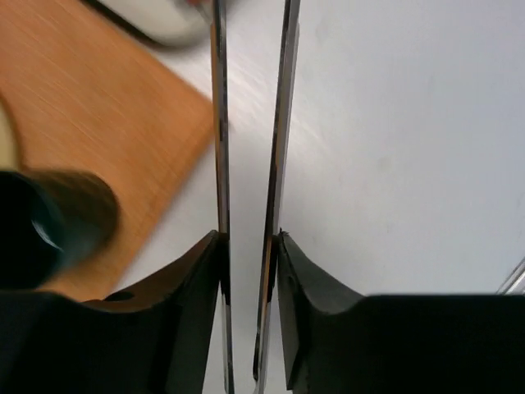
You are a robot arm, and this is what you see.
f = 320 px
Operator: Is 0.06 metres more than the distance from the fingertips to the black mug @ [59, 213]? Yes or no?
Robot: No.
